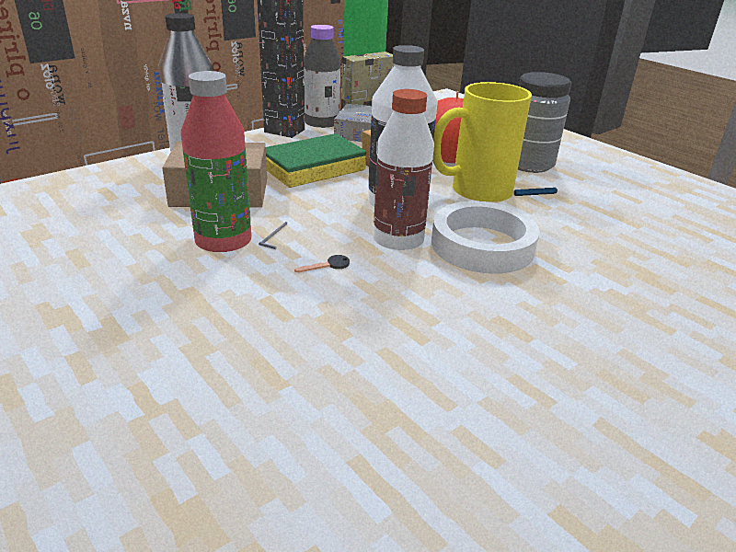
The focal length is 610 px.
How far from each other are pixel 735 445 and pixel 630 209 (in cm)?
34.7

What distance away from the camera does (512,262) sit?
0.553 m

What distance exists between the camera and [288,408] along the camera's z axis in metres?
0.404

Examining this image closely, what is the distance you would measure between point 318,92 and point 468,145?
27.3 cm

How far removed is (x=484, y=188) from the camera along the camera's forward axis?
0.673 meters

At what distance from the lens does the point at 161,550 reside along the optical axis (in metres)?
0.316

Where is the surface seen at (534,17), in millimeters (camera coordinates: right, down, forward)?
(494, -766, 1801)

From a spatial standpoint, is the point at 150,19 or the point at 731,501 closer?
the point at 731,501

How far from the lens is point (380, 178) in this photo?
55.8 centimetres

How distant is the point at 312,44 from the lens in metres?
0.815

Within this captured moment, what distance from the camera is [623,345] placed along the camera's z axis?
1.560 ft

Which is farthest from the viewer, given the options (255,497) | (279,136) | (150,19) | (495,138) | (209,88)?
(150,19)

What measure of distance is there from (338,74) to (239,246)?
0.370 meters

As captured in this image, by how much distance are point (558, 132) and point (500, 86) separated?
105 millimetres

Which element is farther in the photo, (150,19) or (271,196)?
(150,19)

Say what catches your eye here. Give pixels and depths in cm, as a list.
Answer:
- sponge (314, 159): 69.9 cm
- bottle (403, 173): 54.1 cm

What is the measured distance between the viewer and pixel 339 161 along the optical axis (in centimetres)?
71.2

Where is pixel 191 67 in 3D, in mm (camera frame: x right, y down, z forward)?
(-190, -225, 658)
